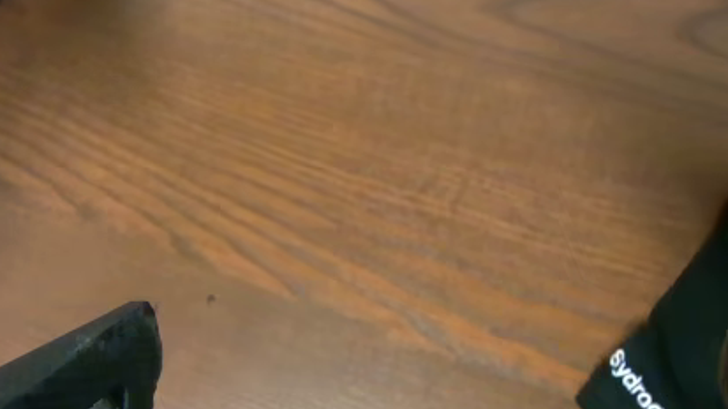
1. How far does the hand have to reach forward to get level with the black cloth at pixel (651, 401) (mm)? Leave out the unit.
140
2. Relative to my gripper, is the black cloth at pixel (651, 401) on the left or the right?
right
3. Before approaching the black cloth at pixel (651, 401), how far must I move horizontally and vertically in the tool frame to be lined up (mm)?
108 to the right and 171 down
